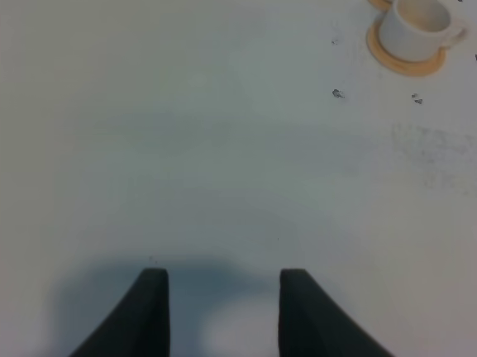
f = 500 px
In camera terms, does the TCP go up or down to point at the cups @ (419, 21)?
(a) down
(b) up
(b) up
How far should the hand move laterally to line up with the cups @ (419, 21)?
(a) 18.2 centimeters left
(b) 18.2 centimeters right
(b) 18.2 centimeters right
Let me know the depth of the cups @ (419, 21).
(a) 45.7 centimeters
(b) 23.9 centimeters
(a) 45.7 centimeters
